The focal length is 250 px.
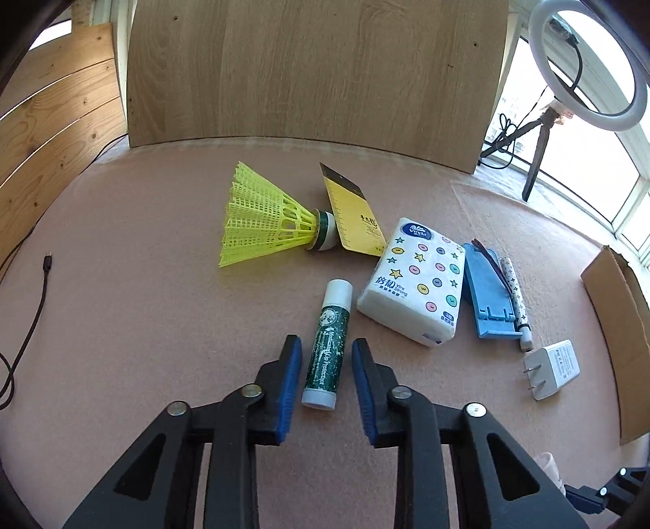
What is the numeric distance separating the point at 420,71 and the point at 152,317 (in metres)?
0.38

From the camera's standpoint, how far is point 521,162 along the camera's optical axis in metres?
0.40

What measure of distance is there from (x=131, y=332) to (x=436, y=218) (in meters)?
0.26

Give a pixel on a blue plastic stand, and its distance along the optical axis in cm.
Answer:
[490, 293], 14.4 cm

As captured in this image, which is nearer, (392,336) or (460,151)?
(392,336)

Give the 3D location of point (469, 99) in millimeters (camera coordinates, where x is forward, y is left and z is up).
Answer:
(235, -197, 244)

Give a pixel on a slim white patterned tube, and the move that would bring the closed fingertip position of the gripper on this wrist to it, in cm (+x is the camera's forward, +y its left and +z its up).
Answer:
(516, 296), offset (1.8, -14.5, 2.0)

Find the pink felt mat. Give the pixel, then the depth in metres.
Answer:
(142, 325), 0.119 metres

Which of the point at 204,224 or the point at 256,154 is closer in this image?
the point at 204,224

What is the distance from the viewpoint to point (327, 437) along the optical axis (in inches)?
3.95

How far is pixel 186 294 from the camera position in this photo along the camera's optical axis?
0.14 m

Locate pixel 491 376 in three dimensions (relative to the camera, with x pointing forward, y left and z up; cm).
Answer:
(12.6, -10.6, -6.4)

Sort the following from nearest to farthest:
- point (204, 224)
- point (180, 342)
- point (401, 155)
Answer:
point (180, 342)
point (204, 224)
point (401, 155)

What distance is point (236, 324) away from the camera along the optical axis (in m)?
0.13

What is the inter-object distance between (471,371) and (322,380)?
9.5 cm

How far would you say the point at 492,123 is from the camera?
12.79 inches

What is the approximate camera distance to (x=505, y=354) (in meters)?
0.14

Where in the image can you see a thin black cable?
(46, 264)

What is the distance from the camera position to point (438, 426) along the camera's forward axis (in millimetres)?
65

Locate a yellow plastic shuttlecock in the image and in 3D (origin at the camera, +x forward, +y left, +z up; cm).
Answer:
[264,221], at (12.7, 3.3, 2.9)

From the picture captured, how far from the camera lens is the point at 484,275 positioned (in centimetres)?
15.2

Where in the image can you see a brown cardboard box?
(617, 325)

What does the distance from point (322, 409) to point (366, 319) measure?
0.06 m
